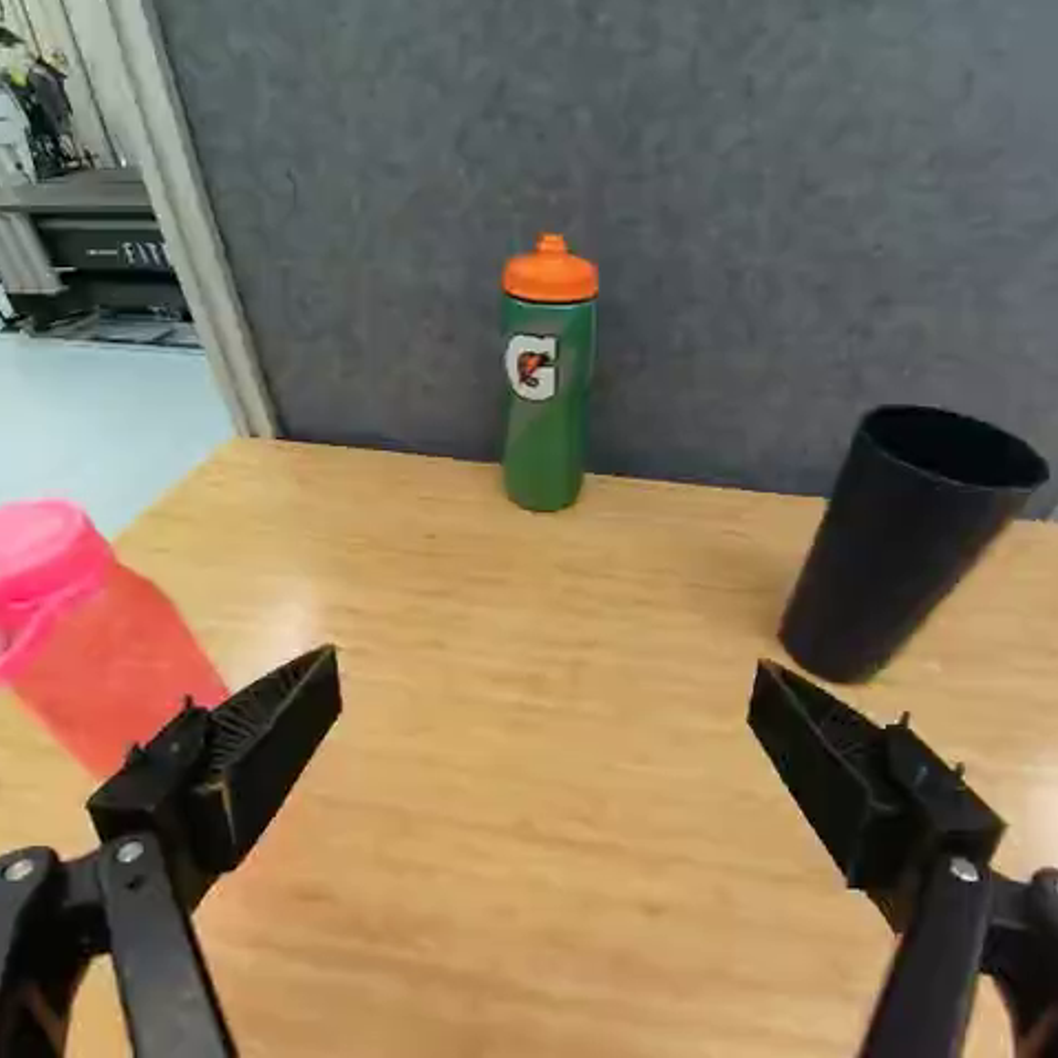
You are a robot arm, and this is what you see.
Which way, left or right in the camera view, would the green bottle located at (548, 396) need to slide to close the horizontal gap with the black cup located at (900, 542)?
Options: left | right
right
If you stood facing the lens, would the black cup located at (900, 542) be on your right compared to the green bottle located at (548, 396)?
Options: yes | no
no
